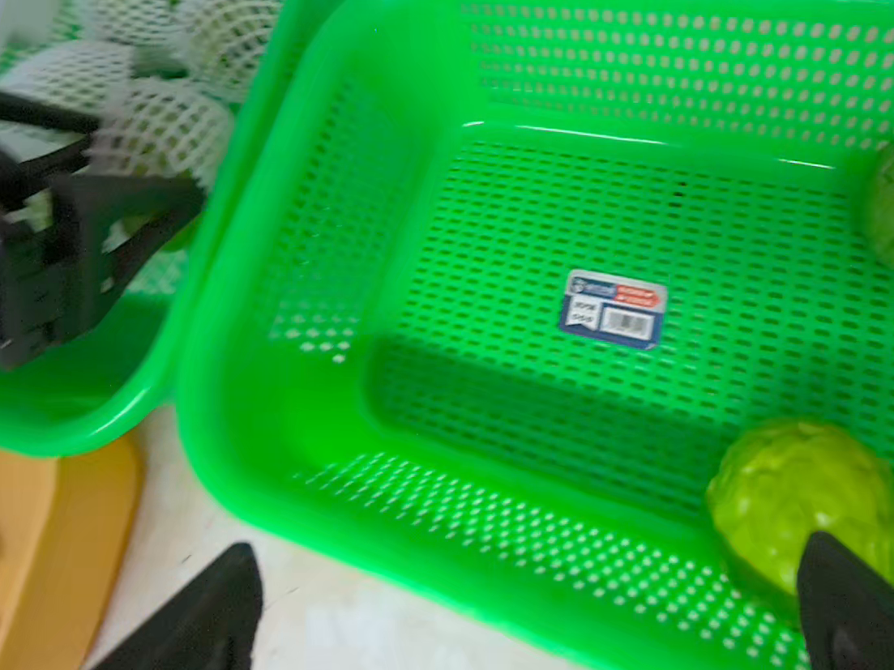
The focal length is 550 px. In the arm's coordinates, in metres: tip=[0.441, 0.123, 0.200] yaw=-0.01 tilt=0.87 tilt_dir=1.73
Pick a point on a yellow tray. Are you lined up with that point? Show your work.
Yellow tray: at (87, 547)
Spot straight below the gripper: (588, 538)
Offset right in the picture: about -0.273 m
Offset up in the picture: about -0.011 m
Picture right, in the arm's axes = (cos(yaw), sin(yaw)) = (cos(-0.01), sin(-0.01)) = (1.000, -0.010)
Picture up, in the arm's axes = (-sin(yaw), cos(yaw)) = (0.010, 1.000)
Move = offset right * picture right + offset up * picture up = -0.273 * (1.000, -0.010) + (-0.011) * (0.010, 1.000) = (-0.273, -0.008) m
Goal = tip + move = (0.441, 0.123) + (-0.273, -0.008) = (0.168, 0.115) m
Length of the move = sqrt((-0.273)^2 + (-0.008)^2) = 0.273 m
Lined up (within 0.02 m)? 0.273 >= 0.02, so no
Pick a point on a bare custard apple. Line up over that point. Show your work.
Bare custard apple: at (803, 497)
Spot straight below the gripper: (588, 538)
Offset right in the picture: about 0.081 m
Offset up in the picture: about 0.015 m
Picture right, in the arm's axes = (cos(yaw), sin(yaw)) = (cos(-0.01), sin(-0.01)) = (1.000, -0.010)
Picture up, in the arm's axes = (-sin(yaw), cos(yaw)) = (0.010, 1.000)
Move = offset right * picture right + offset up * picture up = 0.081 * (1.000, -0.010) + 0.015 * (0.010, 1.000) = (0.081, 0.014) m
Goal = tip + move = (0.441, 0.123) + (0.081, 0.014) = (0.522, 0.137) m
Length of the move = sqrt(0.081^2 + 0.014^2) = 0.082 m
Already lined up (within 0.02 m)? 0.082 >= 0.02, so no
